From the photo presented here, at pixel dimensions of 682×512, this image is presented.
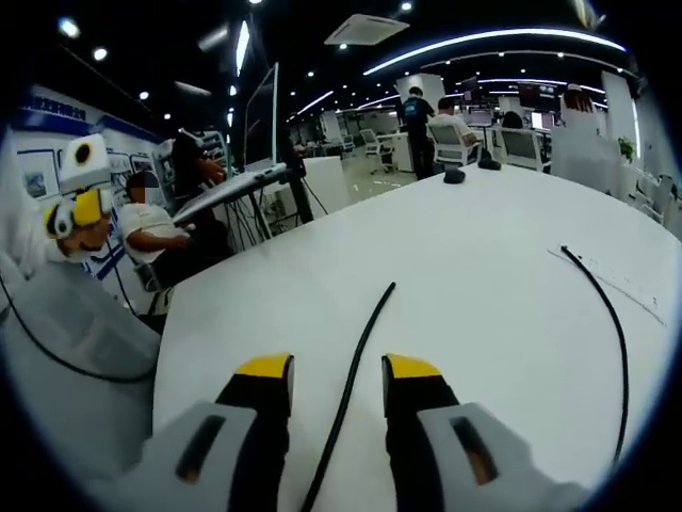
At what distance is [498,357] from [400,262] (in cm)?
19.2

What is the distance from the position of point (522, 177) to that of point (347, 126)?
552.6 centimetres

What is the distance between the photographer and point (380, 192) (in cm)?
314.9

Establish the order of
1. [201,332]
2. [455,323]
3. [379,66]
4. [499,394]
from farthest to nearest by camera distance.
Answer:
[379,66]
[201,332]
[455,323]
[499,394]

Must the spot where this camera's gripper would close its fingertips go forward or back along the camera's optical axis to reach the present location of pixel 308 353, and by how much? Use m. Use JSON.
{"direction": "forward", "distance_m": 0.091}

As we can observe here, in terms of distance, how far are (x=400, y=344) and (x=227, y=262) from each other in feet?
1.339

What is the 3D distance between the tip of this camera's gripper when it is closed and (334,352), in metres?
0.093

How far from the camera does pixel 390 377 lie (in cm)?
8.8

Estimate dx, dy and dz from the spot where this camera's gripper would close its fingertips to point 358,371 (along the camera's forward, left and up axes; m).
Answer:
(0.061, -0.012, -0.041)

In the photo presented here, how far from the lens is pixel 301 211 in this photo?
2.140 feet

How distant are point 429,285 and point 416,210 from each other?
0.814 feet

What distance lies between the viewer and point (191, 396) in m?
0.178

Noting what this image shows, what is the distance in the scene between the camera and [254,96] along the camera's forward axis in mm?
496

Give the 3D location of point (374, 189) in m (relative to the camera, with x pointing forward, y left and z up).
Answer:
(3.343, -0.523, 1.063)

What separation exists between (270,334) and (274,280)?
0.119 m

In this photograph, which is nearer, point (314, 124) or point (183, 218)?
point (183, 218)

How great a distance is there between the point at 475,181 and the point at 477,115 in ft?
9.670

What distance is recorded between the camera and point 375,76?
4.410m

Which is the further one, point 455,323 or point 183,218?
point 183,218

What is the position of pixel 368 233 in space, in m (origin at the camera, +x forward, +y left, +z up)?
(0.419, -0.052, 0.047)

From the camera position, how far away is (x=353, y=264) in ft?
1.116

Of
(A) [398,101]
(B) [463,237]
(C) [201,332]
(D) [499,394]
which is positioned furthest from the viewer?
(A) [398,101]

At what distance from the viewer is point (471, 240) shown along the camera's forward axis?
318mm

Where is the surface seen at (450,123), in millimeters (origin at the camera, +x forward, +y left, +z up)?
(1874, -1164, 1434)

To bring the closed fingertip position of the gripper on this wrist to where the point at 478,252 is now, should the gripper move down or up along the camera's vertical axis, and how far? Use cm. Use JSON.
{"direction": "up", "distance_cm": 7.1}

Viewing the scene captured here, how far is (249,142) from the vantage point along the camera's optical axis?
1.884 feet

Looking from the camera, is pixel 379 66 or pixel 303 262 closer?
pixel 303 262
